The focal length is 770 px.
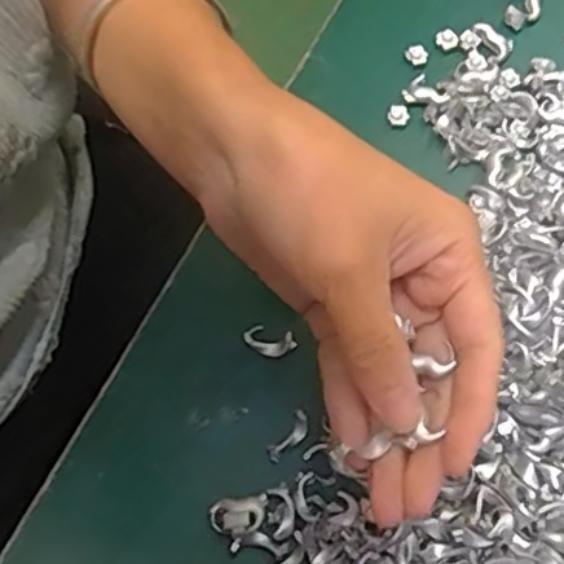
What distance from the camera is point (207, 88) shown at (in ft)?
0.791

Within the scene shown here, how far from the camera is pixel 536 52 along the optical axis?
340 millimetres

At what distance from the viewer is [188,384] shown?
0.303 metres

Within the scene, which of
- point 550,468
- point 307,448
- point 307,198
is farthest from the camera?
point 307,448

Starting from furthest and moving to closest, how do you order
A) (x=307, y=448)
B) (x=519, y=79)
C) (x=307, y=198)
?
(x=519, y=79) → (x=307, y=448) → (x=307, y=198)

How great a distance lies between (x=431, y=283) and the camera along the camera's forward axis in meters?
0.238

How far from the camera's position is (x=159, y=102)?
0.867 ft

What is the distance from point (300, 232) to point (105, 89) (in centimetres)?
12.0

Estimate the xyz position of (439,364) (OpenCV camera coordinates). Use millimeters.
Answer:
(50, 26, 239)

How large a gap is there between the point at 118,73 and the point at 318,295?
0.122m

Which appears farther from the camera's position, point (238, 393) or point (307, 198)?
point (238, 393)

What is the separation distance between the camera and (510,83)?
1.090ft

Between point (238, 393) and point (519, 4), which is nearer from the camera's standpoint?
point (238, 393)

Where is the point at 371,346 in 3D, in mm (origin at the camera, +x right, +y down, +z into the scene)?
(27, 19, 227)

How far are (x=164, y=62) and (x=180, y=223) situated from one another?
217 mm

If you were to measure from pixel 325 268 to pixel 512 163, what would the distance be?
0.133 meters

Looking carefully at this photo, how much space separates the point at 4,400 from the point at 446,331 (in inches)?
9.67

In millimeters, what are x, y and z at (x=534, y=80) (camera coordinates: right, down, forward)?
(113, -90, 332)

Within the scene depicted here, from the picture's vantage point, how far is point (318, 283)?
0.227m

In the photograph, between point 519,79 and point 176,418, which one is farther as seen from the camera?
point 519,79

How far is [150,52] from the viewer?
267 mm

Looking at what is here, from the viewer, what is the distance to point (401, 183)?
233 millimetres

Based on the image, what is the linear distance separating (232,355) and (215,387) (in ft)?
0.046
